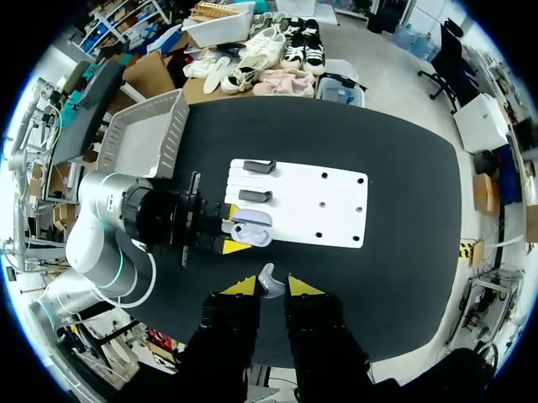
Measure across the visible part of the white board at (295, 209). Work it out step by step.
Actual size ≈ 15.7 cm
Edges: (292, 241), (300, 165)
Size in pixels = √((300 - 292)² + (241 - 165)²) = 76 px
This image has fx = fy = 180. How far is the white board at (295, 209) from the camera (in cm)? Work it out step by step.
Distance from the camera = focal length · actual size / size in pixels = 180 · 15.7 / 76 = 37.2 cm
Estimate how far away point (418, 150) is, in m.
0.337
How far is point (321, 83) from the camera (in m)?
0.944
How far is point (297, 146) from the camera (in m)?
0.369
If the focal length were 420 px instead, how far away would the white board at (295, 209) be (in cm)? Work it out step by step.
Distance from the camera = focal length · actual size / size in pixels = 420 · 15.7 / 76 = 86.8 cm
